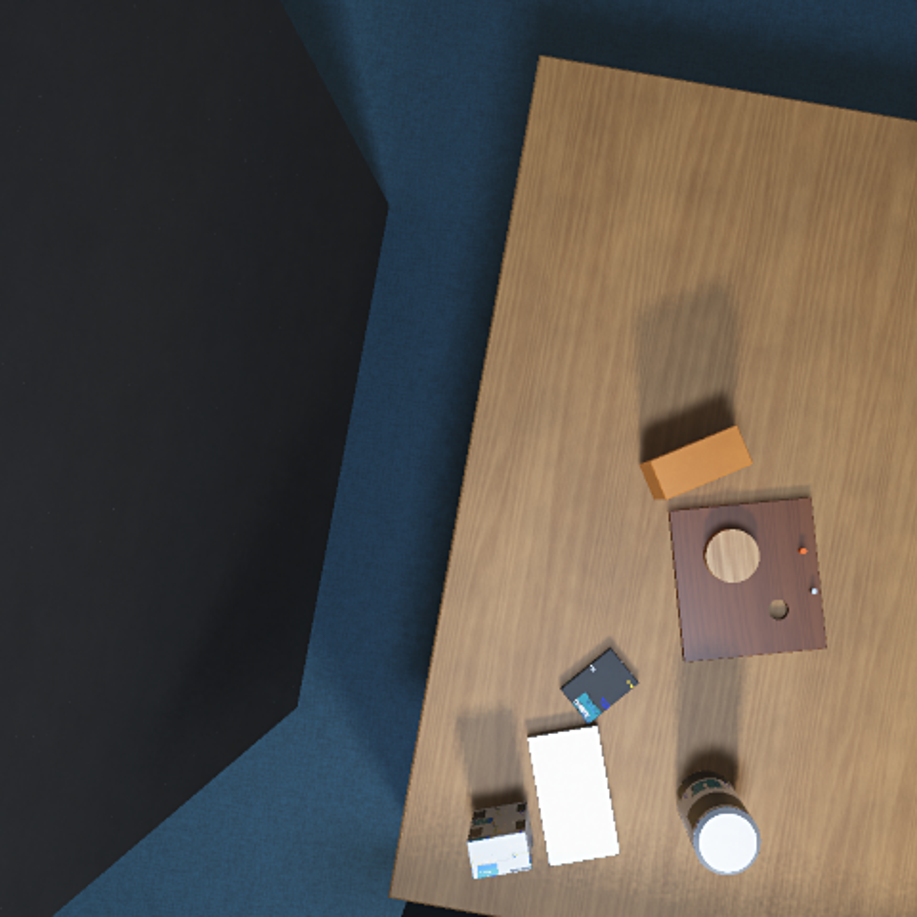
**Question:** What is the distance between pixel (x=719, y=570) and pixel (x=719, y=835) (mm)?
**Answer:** approximately 226 mm

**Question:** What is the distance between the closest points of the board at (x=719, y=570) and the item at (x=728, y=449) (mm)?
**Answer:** approximately 14 mm

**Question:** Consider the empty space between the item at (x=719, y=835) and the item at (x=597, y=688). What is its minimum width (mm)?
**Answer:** approximately 92 mm

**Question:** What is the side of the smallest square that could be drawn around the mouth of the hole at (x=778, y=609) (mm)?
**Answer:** approximately 18 mm

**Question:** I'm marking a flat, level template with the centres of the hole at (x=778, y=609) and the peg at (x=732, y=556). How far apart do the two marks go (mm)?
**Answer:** approximately 65 mm

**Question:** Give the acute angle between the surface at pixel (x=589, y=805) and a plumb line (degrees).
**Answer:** approximately 90 degrees

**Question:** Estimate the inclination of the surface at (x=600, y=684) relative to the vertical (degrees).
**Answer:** approximately 90 degrees

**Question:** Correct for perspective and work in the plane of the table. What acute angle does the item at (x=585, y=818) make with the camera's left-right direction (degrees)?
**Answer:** approximately 80 degrees

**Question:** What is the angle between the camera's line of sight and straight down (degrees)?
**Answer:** approximately 5 degrees

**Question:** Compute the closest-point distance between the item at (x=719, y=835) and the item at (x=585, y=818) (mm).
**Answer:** approximately 57 mm

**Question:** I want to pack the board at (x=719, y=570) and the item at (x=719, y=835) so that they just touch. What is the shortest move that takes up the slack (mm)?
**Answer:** approximately 98 mm

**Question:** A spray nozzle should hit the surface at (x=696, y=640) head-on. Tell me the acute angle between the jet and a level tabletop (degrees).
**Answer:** approximately 90 degrees

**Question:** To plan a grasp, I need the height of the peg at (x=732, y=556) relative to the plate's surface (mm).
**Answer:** approximately 22 mm

